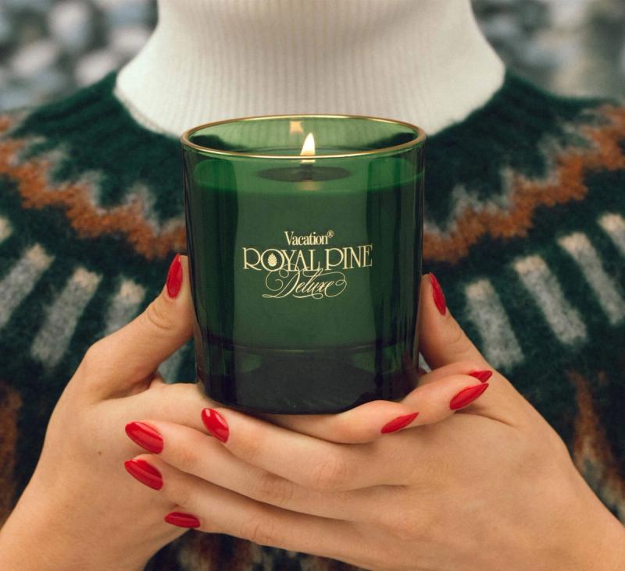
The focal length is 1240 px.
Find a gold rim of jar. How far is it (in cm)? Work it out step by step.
Location: (299, 157)
Opposite edges: (180, 139), (423, 136)
Size in the image = √((423 - 180)² + (139 - 136)²) = 243 px
Physical size ≈ 8.3 cm
Distance = focal length · physical size / size in the image = 1240 · 8.3 / 243 = 42.4 cm
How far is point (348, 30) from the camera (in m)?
0.587
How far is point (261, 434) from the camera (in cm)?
44.5
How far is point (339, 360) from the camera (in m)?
0.414
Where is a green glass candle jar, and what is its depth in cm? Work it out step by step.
Location: (305, 260)
Opposite edges: (302, 115), (305, 412)
Size in the image = √((305 - 302)² + (412 - 115)²) = 297 px
Physical size ≈ 9.9 cm
Distance = focal length · physical size / size in the image = 1240 · 9.9 / 297 = 41.3 cm
